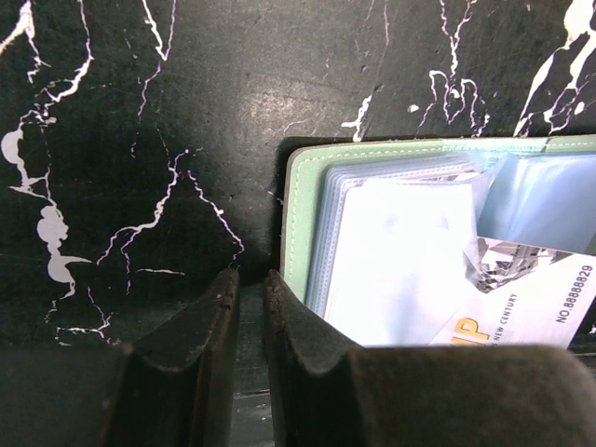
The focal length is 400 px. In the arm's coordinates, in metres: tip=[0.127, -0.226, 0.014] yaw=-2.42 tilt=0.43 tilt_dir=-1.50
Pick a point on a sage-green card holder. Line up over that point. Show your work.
Sage-green card holder: at (557, 182)
Going straight down, the gripper lands at: (247, 273)
Offset right in the picture ≈ 0.122 m
Offset up in the picture ≈ 0.027 m
Picture right, in the arm's axes = (cos(yaw), sin(yaw)) = (cos(-2.42), sin(-2.42)) = (-0.751, -0.661)
Picture up, in the arm's axes = (-sin(yaw), cos(yaw)) = (0.661, -0.751)
Move = offset right * picture right + offset up * picture up = 0.122 * (-0.751, -0.661) + 0.027 * (0.661, -0.751) = (-0.074, -0.101) m
Target = tip + move = (0.127, -0.226) + (-0.074, -0.101) = (0.053, -0.327) m
Distance to move = sqrt((-0.074)^2 + (-0.101)^2) = 0.125 m
Lined up before the move (within 0.02 m)? 0.125 >= 0.02, so no
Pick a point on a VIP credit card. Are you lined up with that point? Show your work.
VIP credit card: at (537, 283)
Going straight down, the gripper lands at: (247, 273)
Offset right in the picture ≈ 0.092 m
Offset up in the picture ≈ 0.006 m (measured parallel to the ground, though from here the point appears below the landing spot)
Picture right, in the arm's axes = (cos(yaw), sin(yaw)) = (cos(-2.42), sin(-2.42)) = (-0.751, -0.661)
Picture up, in the arm's axes = (-sin(yaw), cos(yaw)) = (0.661, -0.751)
Move = offset right * picture right + offset up * picture up = 0.092 * (-0.751, -0.661) + 0.006 * (0.661, -0.751) = (-0.065, -0.065) m
Target = tip + move = (0.127, -0.226) + (-0.065, -0.065) = (0.062, -0.291) m
Distance to move = sqrt((-0.065)^2 + (-0.065)^2) = 0.092 m
Lined up (within 0.02 m)? 0.092 >= 0.02, so no
